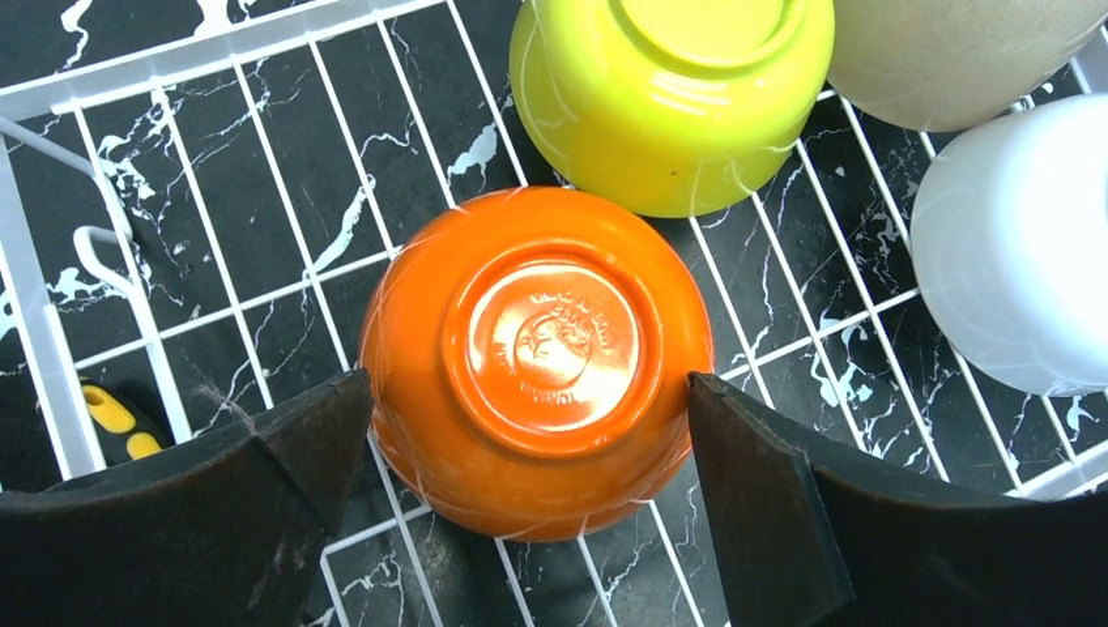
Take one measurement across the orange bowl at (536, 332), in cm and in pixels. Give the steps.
Physical size: about 9.8 cm
Edge pixels: (487, 533), (579, 192)
Apparent size = sqrt((579 - 487)^2 + (533 - 192)^2) = 353 px
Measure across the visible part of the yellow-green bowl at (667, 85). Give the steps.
Physical size: about 9.6 cm
Edge pixels: (518, 108), (810, 108)
Apparent size = 810 - 518 = 292 px
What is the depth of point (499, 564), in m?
0.227
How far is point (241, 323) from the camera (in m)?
0.206
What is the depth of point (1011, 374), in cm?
20.1
